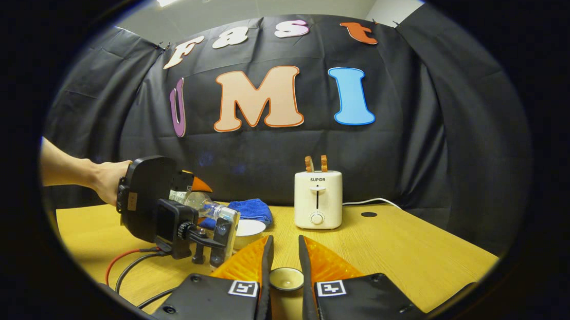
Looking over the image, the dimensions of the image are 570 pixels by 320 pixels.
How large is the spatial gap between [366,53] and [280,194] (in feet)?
2.94

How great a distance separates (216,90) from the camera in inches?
26.62

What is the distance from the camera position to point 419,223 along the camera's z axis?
0.33 metres

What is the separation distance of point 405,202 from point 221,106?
0.95m

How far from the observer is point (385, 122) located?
565mm

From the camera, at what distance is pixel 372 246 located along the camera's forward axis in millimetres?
271

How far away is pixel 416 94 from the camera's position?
1.710 ft

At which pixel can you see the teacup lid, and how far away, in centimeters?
(286, 279), 8.9 centimeters

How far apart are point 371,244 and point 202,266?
1.137 ft

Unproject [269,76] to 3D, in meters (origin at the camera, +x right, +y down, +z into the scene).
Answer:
(-0.069, -0.422, 0.645)

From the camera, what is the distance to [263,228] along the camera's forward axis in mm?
289

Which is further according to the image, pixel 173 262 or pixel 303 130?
pixel 303 130

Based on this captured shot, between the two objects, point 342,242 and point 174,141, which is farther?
point 174,141

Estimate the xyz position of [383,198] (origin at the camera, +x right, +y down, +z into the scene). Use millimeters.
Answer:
(414, 181, 584)

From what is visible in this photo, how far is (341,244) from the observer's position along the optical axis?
30.5 centimetres

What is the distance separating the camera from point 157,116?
770 mm

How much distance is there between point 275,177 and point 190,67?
35.56 inches

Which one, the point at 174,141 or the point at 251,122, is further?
the point at 174,141
